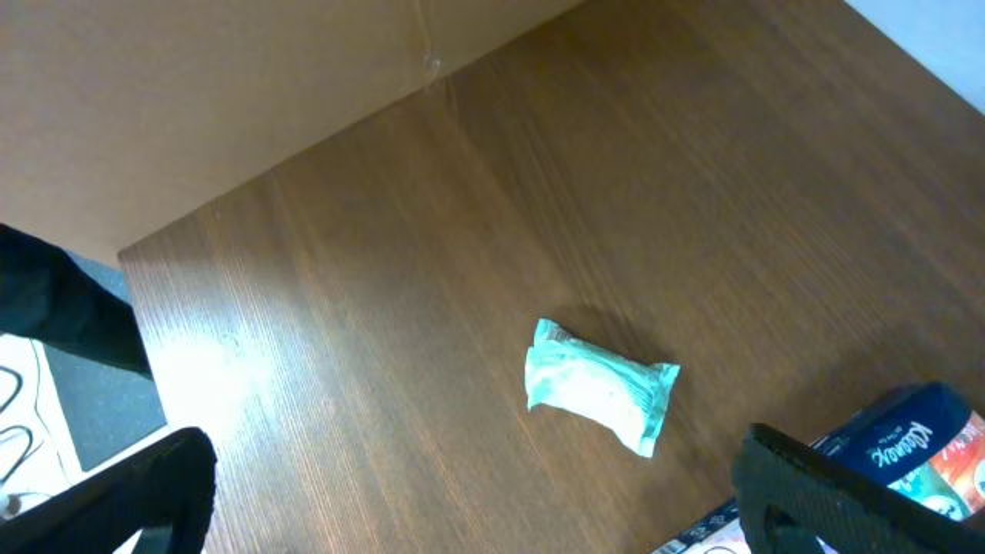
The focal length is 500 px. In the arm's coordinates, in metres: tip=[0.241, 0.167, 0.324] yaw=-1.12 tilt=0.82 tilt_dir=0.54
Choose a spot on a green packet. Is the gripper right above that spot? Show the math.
Green packet: pixel (582, 379)
Going straight down, the gripper lands at: (531, 463)
Gap right in the picture ≈ 0.042 m
Gap up in the picture ≈ 0.062 m
Picture right, in the arm's axes = (cos(yaw), sin(yaw)) = (cos(-1.12), sin(-1.12)) = (0.436, -0.900)
Picture up, in the arm's axes = (-sin(yaw), cos(yaw)) = (0.900, 0.436)
Move = gap right · picture right + gap up · picture up = 0.042 · (0.436, -0.900) + 0.062 · (0.900, 0.436) = (0.074, -0.011) m
Goal = tip + move = (0.241, 0.167) + (0.074, -0.011) = (0.315, 0.156) m
Length of the move = √(0.074² + (-0.011)²) = 0.075 m
Lined up (within 0.02 m)? 0.075 ≥ 0.02, so no
